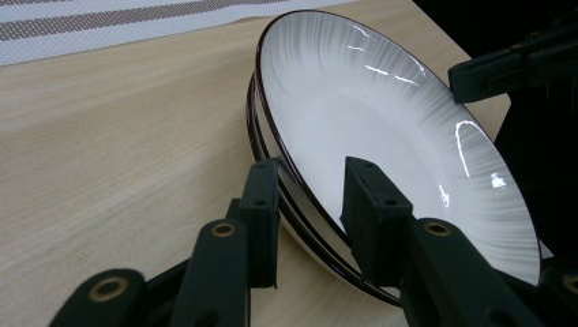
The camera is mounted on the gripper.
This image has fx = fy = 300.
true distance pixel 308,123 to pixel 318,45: 54 mm
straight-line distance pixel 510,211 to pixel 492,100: 263 mm
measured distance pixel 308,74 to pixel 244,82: 43 mm
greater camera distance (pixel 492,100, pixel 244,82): pixel 492,100
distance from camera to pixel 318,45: 193 mm
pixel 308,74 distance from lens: 192 mm
